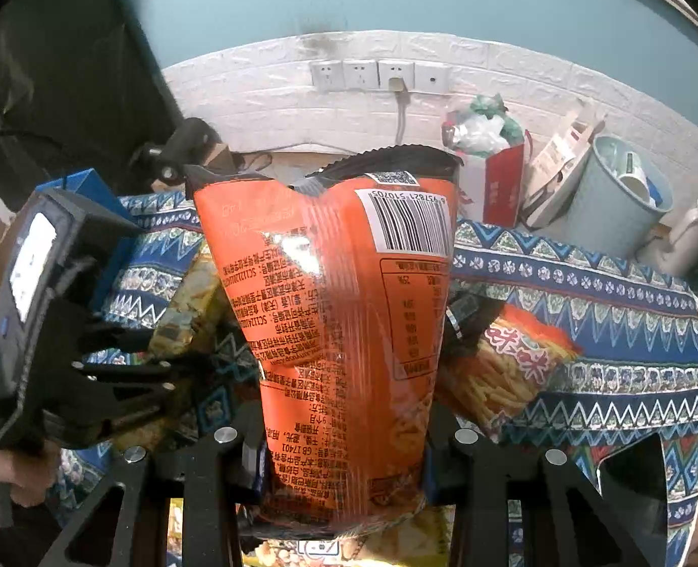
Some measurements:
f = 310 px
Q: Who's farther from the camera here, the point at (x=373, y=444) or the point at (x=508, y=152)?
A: point at (x=508, y=152)
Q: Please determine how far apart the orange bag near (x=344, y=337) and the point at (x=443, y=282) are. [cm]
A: 3.1
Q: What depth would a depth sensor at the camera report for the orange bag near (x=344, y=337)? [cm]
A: 7.2
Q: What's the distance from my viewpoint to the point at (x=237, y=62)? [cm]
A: 64.9
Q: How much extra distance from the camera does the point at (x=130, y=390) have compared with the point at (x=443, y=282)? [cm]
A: 4.9
